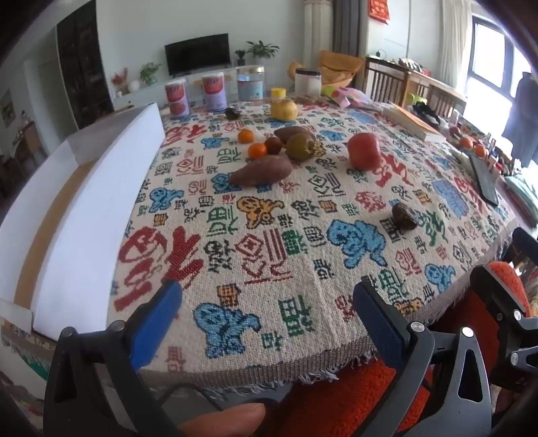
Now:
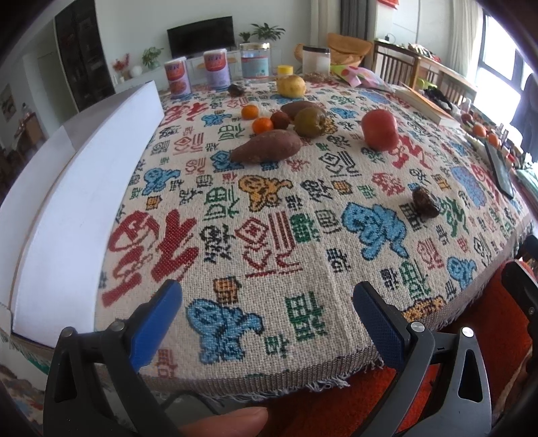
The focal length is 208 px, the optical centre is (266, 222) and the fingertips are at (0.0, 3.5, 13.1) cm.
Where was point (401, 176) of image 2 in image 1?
[383, 193]
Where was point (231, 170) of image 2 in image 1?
[230, 192]
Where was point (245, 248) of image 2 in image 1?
[244, 259]
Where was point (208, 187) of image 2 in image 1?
[210, 207]
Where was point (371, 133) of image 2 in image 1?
[355, 156]
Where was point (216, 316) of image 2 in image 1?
[219, 317]
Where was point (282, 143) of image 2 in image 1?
[275, 168]
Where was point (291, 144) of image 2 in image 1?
[282, 168]
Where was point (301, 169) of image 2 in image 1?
[291, 191]
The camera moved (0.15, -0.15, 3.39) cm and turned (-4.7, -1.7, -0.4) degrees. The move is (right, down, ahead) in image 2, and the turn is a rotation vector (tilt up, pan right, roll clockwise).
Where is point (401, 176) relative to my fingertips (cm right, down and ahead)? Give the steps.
Same point in image 1: (383, 193)
Lens distortion: too large to triangulate
Depth ≈ 24.3 cm
Right of the camera ≈ 19.1 cm
Down from the camera ≈ -6.5 cm
From the fingertips = (right, down, depth) − fingertips = (19.1, -6.5, 24.3) − (0.0, 3.5, 13.1) = (19.1, -10.0, 11.2) cm
Between the fingers? no
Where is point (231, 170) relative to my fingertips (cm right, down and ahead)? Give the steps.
Same point in image 1: (230, 192)
Lens distortion: small
With the camera's turn undone = (230, 192) rotated by (4.7, 1.7, 0.4) degrees = (236, 174)
Disparity in x = 236 − 231 = 5 px, too small to triangulate
Depth ≈ 25.6 cm
Right of the camera = (x − centre x) × depth ÷ focal length = (231 − 266) × 25.6 ÷ 208 = -4.3 cm
Down from the camera = (y − centre y) × depth ÷ focal length = (170 − 222) × 25.6 ÷ 208 = -6.4 cm
From the fingertips = (right, down, depth) − fingertips = (-4.3, -6.4, 25.6) − (0.0, 3.5, 13.1) = (-4.3, -9.9, 12.5) cm
Between the fingers? no
